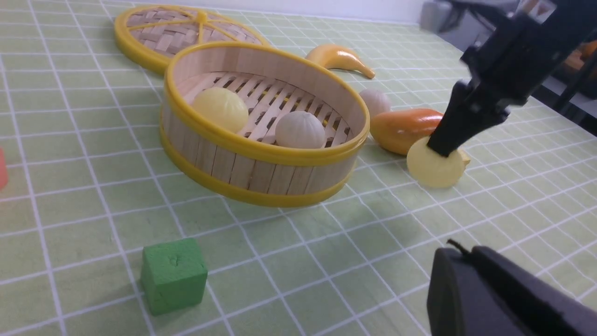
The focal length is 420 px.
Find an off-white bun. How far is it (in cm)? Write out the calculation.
Location: (299, 130)
Opposite edges: (275, 127), (325, 131)
Apparent size = sqrt((325 - 275)^2 + (131 - 127)^2) = 50 px
Physical size ≈ 4.9 cm
Depth = focal length * physical size / apparent size = 420 * 4.9 / 50 = 41.2 cm
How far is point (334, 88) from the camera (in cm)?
51.8
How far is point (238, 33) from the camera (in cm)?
62.6
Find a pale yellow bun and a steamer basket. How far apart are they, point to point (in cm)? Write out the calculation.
Pale yellow bun: at (219, 109), depth ≈ 40.0 cm
Steamer basket: at (242, 168), depth ≈ 37.3 cm
Difference across the image ≈ 6.1 cm
Depth difference = 40.0 - 37.3 = 2.7 cm
Total distance = sqrt(difference across the image^2 + depth difference^2) = sqrt(6.1^2 + 2.7^2) = 6.7 cm
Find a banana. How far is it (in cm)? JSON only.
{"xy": [338, 57], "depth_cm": 68.3}
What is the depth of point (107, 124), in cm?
42.1
